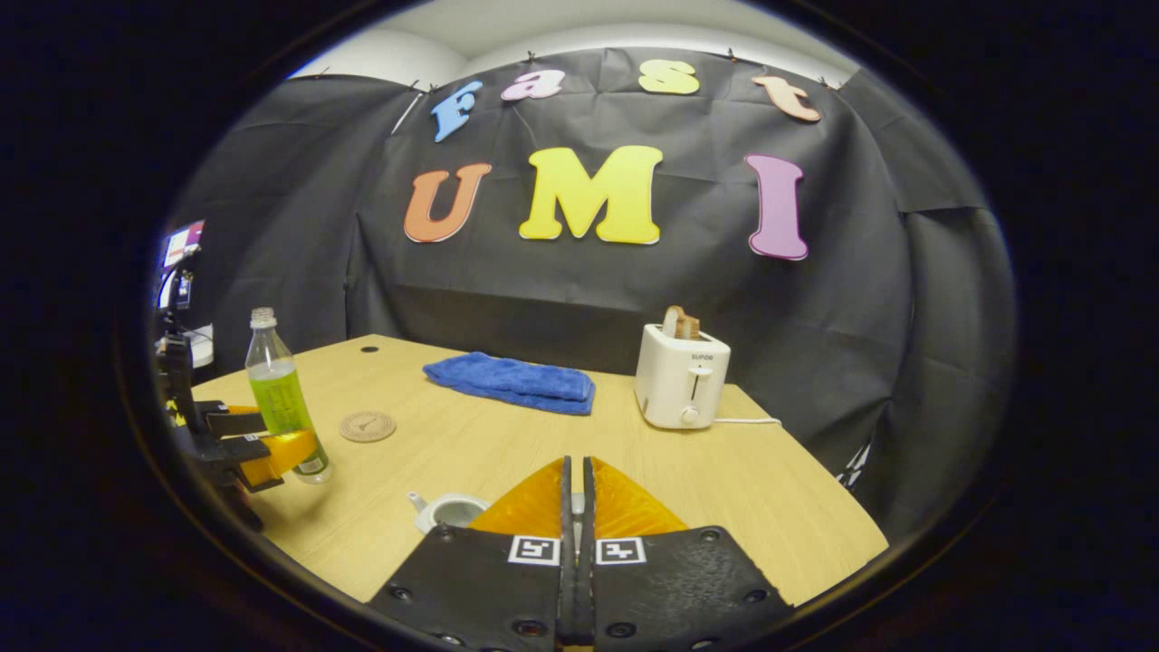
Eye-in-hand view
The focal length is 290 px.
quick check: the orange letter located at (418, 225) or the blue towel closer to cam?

the blue towel

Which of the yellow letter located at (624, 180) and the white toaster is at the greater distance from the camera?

the yellow letter

